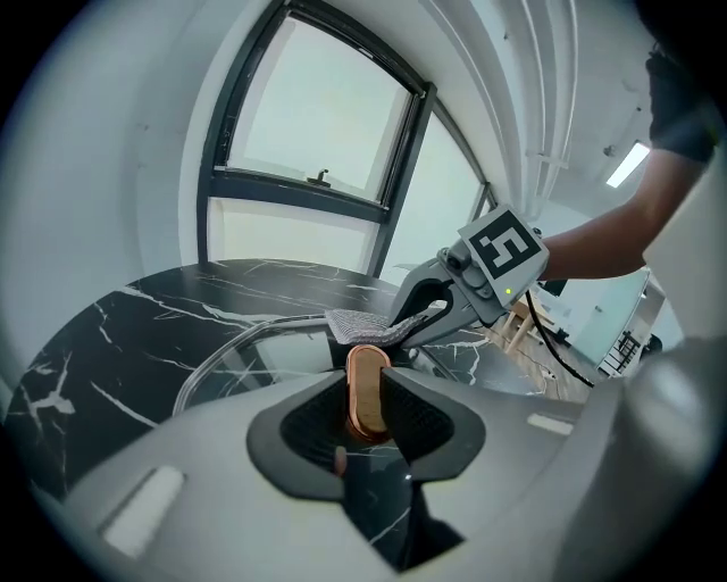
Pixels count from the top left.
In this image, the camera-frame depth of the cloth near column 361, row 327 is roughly 19.1 cm.
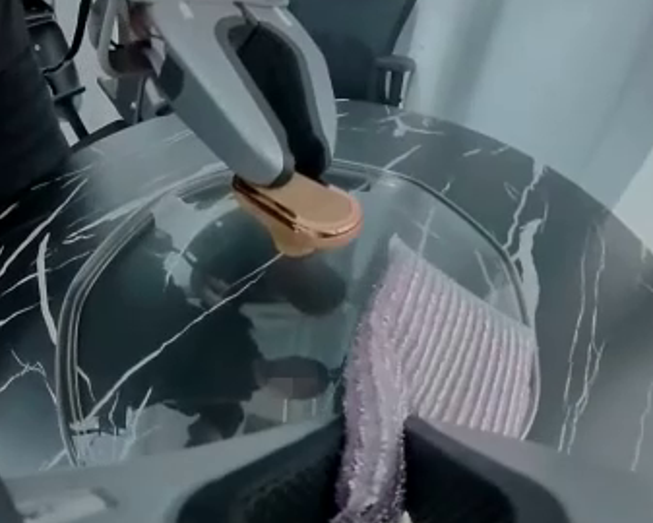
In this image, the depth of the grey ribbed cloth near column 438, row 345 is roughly 11.7 cm.
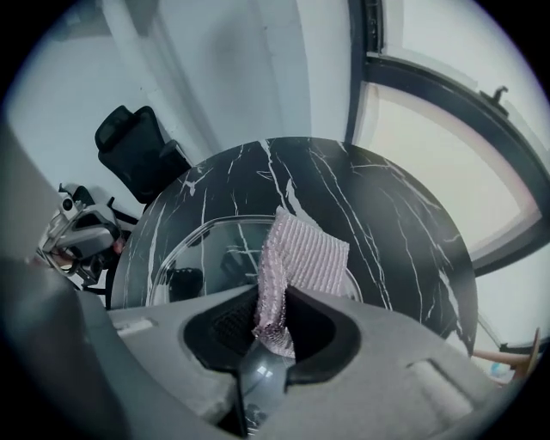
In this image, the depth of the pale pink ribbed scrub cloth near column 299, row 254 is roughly 11.7 cm.
